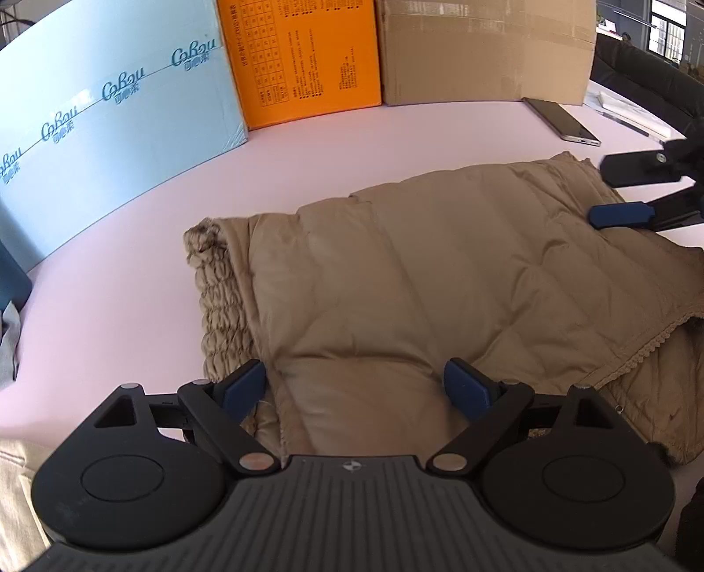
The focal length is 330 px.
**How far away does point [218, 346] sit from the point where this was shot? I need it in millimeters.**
approx. 159 millimeters

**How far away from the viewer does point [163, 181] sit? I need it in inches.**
approx. 13.8 inches

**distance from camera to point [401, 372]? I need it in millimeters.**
approx. 143 millimeters

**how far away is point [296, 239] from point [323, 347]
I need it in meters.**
approx. 0.066 meters

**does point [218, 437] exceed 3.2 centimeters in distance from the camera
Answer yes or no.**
yes

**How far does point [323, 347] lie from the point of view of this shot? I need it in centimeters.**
approx. 14.7 centimeters

